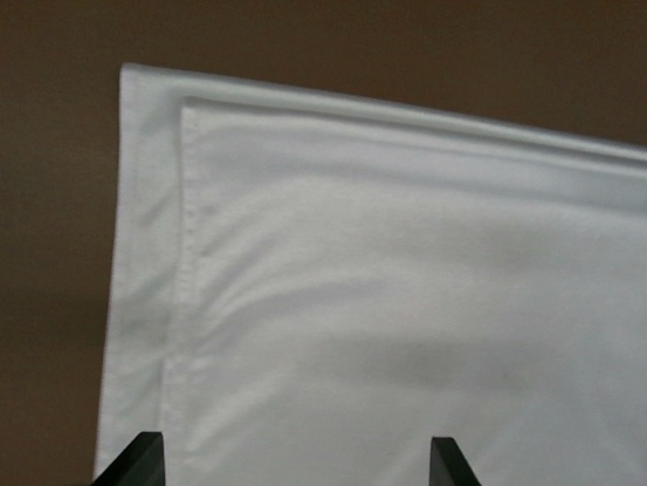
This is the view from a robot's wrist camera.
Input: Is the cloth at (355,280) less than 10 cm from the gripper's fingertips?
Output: no
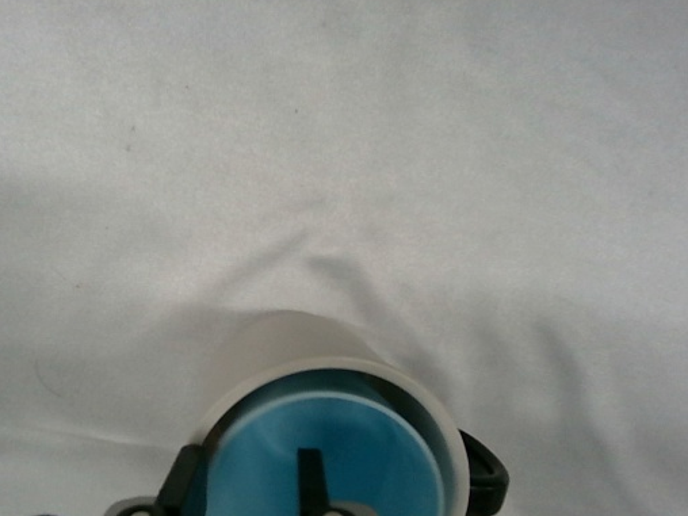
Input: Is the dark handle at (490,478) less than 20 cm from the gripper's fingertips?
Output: yes
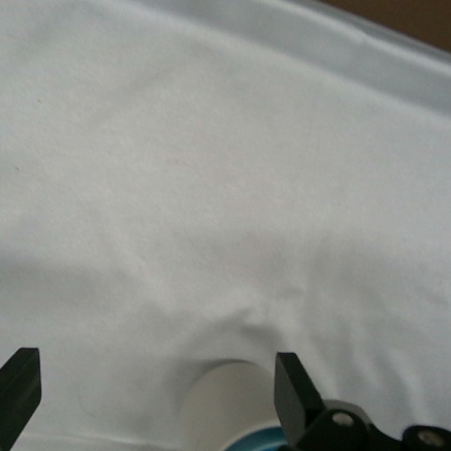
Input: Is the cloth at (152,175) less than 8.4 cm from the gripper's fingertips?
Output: no
